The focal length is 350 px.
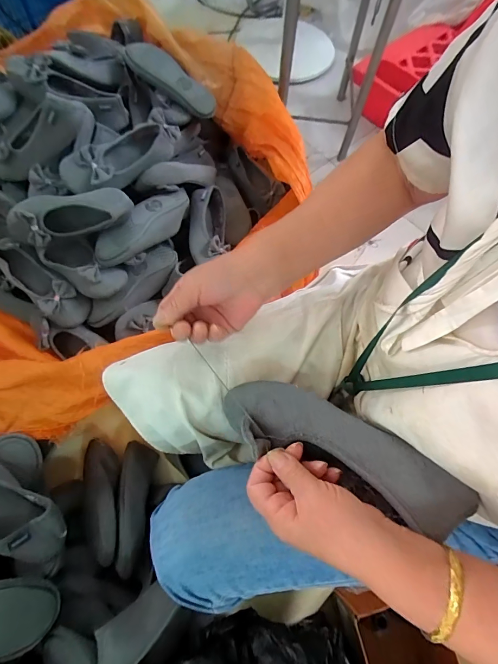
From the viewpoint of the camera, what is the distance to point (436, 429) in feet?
0.857

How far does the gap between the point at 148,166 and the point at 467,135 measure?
691 millimetres

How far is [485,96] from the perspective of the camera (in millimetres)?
192

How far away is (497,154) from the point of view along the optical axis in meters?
0.193

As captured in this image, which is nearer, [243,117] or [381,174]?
[381,174]

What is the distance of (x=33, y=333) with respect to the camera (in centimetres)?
81.4

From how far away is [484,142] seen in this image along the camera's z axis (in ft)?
0.639

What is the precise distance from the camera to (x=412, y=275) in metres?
0.347

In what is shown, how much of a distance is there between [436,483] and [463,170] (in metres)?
0.241

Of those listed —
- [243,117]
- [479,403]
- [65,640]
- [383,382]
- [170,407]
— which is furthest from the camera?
[243,117]

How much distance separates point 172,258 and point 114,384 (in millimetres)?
422

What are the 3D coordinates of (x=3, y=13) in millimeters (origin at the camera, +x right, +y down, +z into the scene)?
(-885, -1147, 1263)

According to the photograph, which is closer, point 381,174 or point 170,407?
point 381,174

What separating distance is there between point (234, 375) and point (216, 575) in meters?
0.192

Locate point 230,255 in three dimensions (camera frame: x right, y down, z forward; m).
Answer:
(-0.018, -0.075, 0.344)

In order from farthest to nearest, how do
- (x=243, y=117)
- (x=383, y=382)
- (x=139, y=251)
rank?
(x=243, y=117) > (x=139, y=251) > (x=383, y=382)

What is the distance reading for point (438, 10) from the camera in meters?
1.233

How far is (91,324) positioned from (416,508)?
69.9 cm

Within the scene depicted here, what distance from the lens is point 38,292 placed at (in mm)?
771

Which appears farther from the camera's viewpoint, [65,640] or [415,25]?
[415,25]

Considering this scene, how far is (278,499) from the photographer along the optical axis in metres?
0.296

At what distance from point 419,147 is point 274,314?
0.730ft

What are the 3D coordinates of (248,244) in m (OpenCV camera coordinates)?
(-0.001, -0.086, 0.346)
